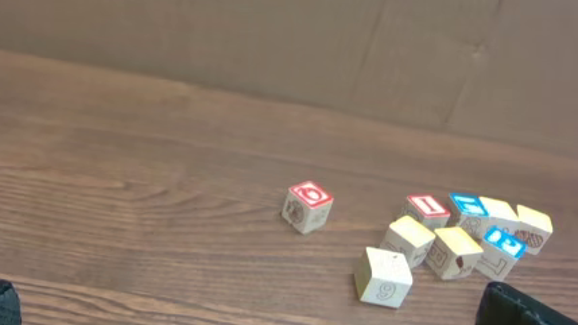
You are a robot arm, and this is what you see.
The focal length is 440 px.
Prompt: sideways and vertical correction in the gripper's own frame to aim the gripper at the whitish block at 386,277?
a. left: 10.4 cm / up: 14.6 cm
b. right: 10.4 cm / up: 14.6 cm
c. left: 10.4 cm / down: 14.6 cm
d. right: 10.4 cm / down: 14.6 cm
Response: d. right: 10.4 cm / down: 14.6 cm

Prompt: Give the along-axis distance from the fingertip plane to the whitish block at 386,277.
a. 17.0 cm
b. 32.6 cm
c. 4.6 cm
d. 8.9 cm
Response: a. 17.0 cm

